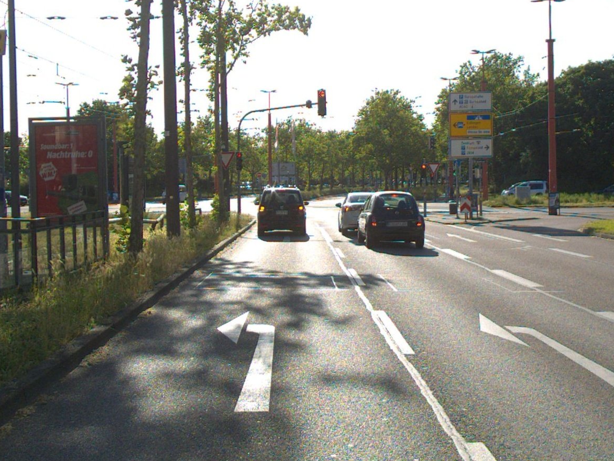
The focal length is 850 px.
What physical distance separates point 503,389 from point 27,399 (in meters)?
3.62

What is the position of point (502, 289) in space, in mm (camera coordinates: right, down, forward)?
(3257, 934, 14092)

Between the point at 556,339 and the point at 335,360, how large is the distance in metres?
2.71

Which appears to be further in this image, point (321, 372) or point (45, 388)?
point (321, 372)

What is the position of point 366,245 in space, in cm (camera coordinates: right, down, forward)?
(175, 41, 2503)

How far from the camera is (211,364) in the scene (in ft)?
25.2

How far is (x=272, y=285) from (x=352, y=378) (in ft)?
23.4

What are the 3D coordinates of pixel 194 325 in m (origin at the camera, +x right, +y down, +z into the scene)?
(-1.30, 1.05, 9.84)

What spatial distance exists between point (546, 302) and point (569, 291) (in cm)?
168

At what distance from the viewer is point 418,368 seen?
7520mm

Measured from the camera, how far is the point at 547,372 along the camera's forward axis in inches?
298

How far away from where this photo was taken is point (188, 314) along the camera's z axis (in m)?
10.8

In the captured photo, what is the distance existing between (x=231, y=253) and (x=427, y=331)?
12.1 meters

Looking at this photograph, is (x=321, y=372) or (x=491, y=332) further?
(x=491, y=332)

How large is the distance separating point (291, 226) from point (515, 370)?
870 inches

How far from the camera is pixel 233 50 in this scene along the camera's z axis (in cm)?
3365

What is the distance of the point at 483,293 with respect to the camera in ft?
43.6

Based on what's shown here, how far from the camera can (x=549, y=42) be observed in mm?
50694

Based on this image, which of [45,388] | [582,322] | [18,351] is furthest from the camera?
[582,322]

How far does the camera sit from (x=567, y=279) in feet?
50.3

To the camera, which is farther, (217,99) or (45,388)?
(217,99)

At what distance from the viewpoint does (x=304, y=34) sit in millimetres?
32656

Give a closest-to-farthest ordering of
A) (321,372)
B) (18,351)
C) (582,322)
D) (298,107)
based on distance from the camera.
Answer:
(18,351) → (321,372) → (582,322) → (298,107)
